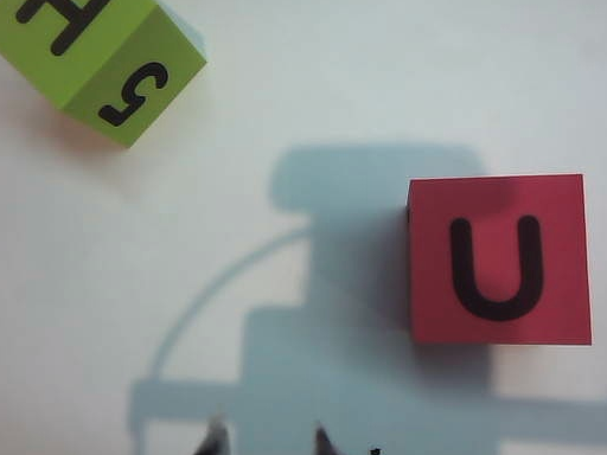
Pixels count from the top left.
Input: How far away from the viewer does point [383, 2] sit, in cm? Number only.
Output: 22.9
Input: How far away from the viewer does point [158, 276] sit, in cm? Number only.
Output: 23.0
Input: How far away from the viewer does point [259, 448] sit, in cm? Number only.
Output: 21.5
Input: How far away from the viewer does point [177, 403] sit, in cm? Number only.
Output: 22.2
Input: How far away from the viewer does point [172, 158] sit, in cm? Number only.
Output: 23.6
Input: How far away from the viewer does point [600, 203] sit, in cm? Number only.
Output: 20.5
